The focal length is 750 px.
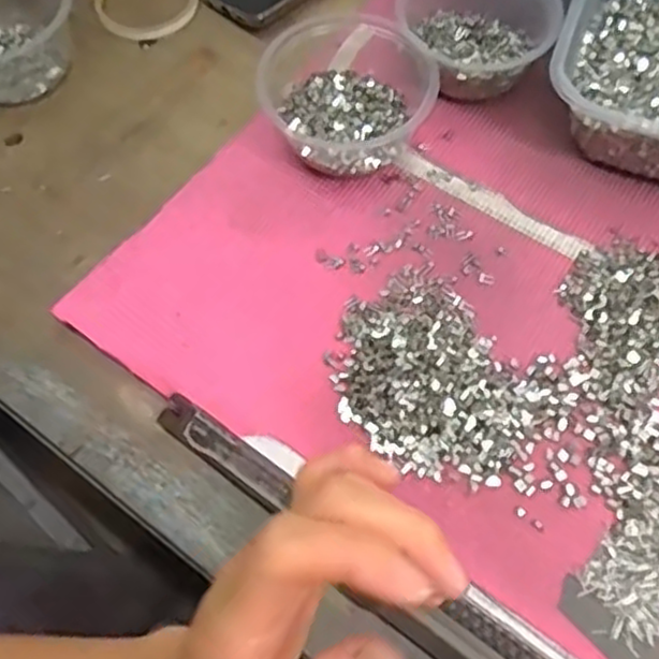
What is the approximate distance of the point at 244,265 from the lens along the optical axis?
0.49 meters

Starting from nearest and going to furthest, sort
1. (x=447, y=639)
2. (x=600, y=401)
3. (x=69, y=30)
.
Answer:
(x=447, y=639) < (x=600, y=401) < (x=69, y=30)

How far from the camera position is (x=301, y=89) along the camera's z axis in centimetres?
51.3

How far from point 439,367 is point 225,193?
0.618 feet

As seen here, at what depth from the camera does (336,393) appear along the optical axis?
0.45 meters

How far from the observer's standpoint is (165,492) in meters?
0.45

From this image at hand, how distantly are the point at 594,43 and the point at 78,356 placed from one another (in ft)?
1.29

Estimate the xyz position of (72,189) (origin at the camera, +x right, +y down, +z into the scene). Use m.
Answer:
(-0.176, -0.098, 0.529)

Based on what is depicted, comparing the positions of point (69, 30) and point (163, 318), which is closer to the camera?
point (163, 318)

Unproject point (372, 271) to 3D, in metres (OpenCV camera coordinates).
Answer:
(0.028, -0.038, 0.482)

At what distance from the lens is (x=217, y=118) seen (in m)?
0.55

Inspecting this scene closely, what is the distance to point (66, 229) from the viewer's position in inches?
20.33

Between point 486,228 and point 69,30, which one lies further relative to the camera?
point 69,30

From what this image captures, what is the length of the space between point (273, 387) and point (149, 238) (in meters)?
0.14

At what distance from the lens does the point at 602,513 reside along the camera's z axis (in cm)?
41.0

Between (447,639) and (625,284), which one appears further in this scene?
(625,284)

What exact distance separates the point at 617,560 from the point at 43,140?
18.21 inches

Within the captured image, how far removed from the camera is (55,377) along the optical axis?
0.47 metres

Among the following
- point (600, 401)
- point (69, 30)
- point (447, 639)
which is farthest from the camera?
point (69, 30)

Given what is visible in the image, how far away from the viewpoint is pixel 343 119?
508mm

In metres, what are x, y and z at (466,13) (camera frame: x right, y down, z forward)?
(0.103, -0.240, 0.547)

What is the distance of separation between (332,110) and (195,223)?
0.12 m

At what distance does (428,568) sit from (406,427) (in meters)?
0.21
